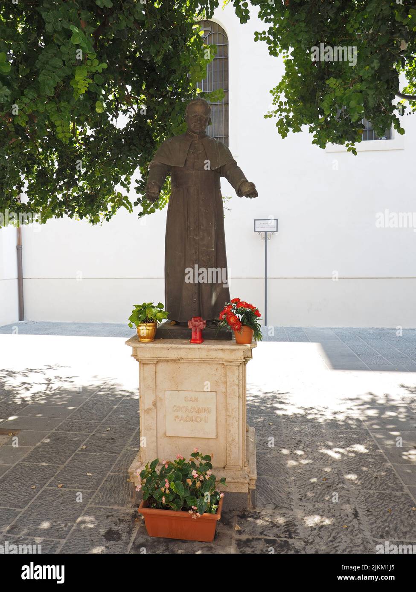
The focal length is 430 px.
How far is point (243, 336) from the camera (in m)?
3.11
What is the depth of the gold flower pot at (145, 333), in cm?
320.5
